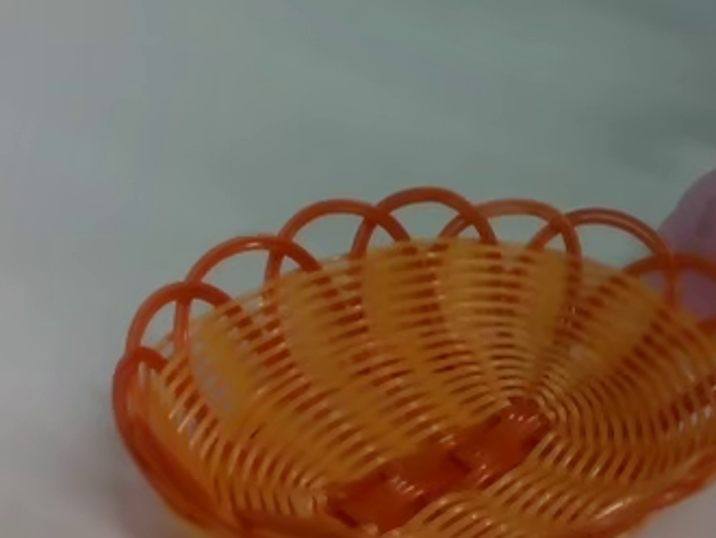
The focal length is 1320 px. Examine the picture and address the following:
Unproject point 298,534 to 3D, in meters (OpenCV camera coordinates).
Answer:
(-0.011, 0.048, 0.241)

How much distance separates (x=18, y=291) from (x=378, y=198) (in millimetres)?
134

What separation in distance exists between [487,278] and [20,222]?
137 millimetres

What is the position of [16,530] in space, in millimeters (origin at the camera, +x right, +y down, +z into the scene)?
(-70, 53, 276)

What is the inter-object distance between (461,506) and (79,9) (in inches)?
12.72

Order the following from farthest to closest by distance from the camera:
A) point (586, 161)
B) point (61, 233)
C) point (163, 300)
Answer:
point (586, 161)
point (61, 233)
point (163, 300)

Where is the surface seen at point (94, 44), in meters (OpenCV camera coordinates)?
(-0.102, -0.087, 0.513)

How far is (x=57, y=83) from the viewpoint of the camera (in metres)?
0.475

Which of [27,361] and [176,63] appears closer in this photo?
[27,361]

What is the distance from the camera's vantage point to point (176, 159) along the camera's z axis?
438 millimetres

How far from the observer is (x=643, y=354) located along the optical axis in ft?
1.119

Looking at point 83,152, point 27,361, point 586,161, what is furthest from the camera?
point 586,161

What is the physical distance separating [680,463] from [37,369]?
0.153 m

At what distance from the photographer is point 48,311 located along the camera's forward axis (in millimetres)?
348

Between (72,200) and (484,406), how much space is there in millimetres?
147

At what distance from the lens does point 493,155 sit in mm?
489

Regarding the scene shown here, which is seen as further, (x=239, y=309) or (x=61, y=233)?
(x=61, y=233)

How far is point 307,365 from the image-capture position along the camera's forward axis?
0.321 metres

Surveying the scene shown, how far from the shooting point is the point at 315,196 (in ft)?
1.422

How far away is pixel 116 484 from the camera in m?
0.293

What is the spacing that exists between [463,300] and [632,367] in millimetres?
47

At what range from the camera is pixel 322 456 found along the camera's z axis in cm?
30.4

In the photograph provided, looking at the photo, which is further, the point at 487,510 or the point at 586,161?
the point at 586,161
